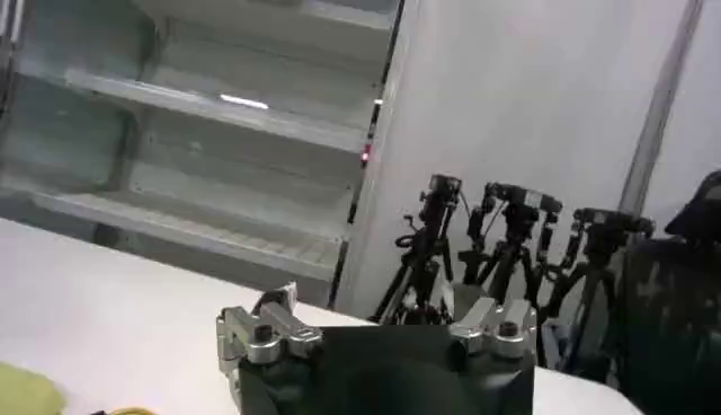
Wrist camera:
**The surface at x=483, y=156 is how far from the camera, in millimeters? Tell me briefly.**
From the viewpoint of this photo, the surface at x=483, y=156 is 1525mm away.

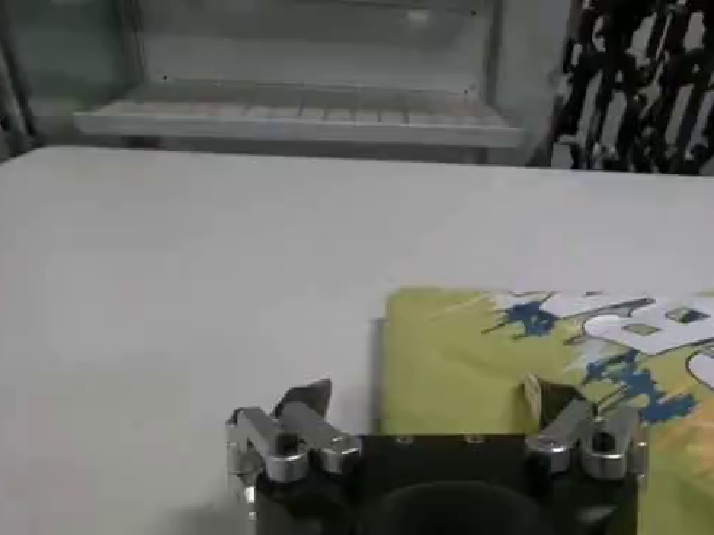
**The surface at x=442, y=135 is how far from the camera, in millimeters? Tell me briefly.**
From the viewpoint of this photo, the surface at x=442, y=135 is 980mm away.

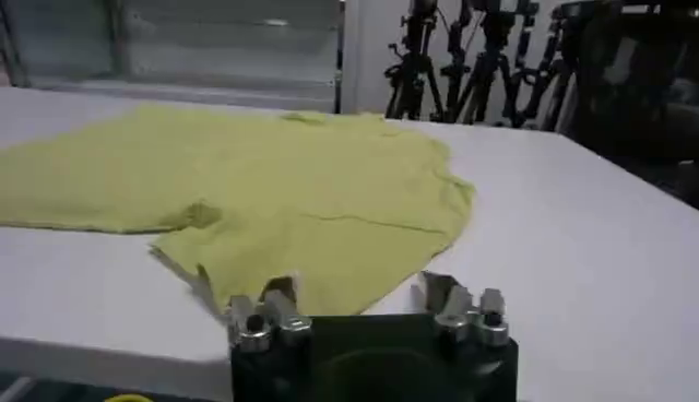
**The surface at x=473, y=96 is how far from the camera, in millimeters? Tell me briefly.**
From the viewpoint of this photo, the surface at x=473, y=96 is 1251mm away.

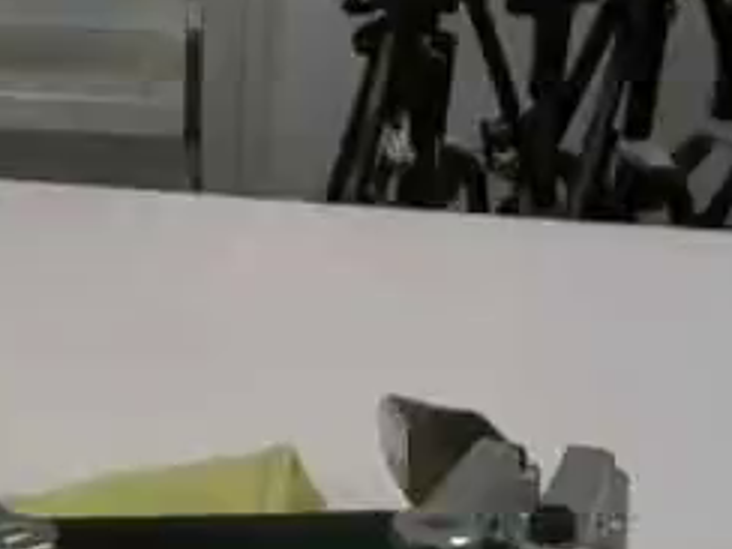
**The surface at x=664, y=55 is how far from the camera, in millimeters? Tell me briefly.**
From the viewpoint of this photo, the surface at x=664, y=55 is 1245mm away.

